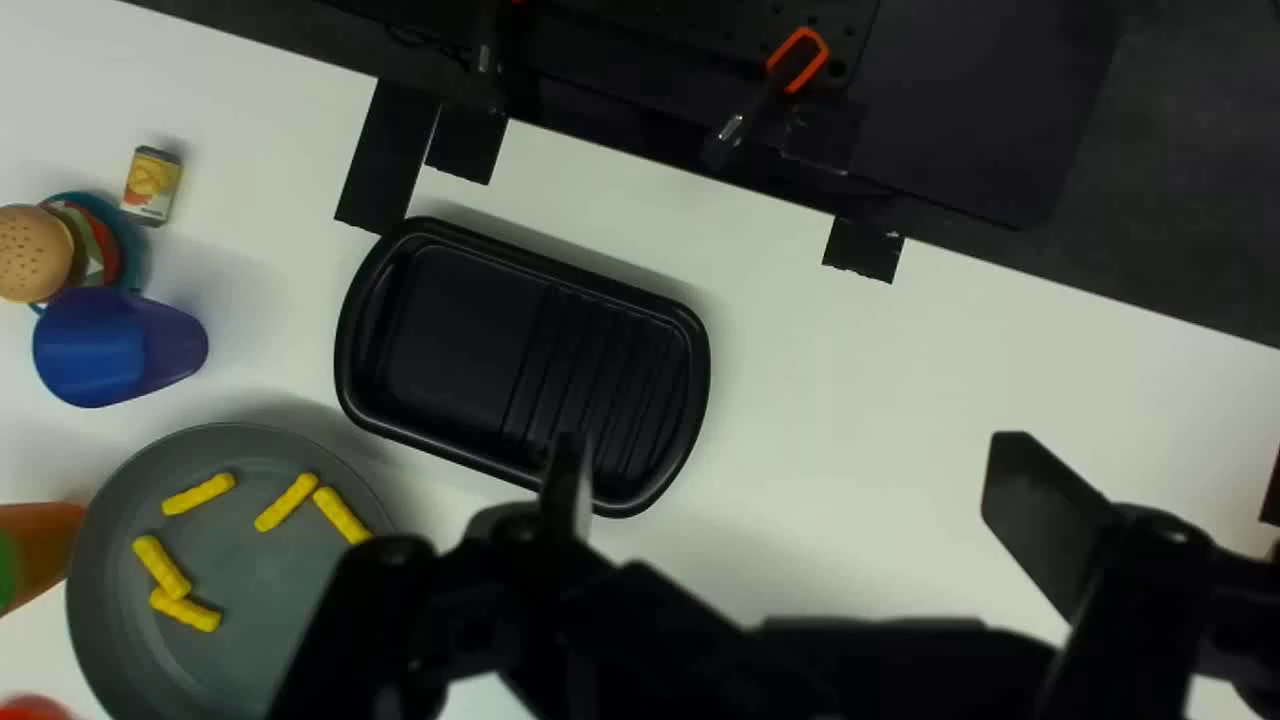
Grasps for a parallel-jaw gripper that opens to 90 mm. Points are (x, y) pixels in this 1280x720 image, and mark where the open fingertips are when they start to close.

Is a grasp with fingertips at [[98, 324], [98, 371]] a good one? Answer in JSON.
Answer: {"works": false, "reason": "too_narrow"}

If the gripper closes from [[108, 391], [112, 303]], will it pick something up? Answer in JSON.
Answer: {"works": false, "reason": "too_narrow"}

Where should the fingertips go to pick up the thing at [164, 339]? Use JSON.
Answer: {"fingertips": [[120, 282], [125, 412]]}

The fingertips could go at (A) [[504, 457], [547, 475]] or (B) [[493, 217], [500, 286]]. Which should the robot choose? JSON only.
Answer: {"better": "B", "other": "too_narrow"}

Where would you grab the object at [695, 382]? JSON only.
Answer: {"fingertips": [[485, 482], [502, 432]]}

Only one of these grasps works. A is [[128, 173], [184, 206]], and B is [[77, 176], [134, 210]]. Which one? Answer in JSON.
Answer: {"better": "A", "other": "finger_hits_object"}

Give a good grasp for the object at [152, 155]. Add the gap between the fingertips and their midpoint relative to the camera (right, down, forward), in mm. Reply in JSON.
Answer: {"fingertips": [[117, 179], [200, 192]], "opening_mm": 65, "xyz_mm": [-357, -129, 541]}

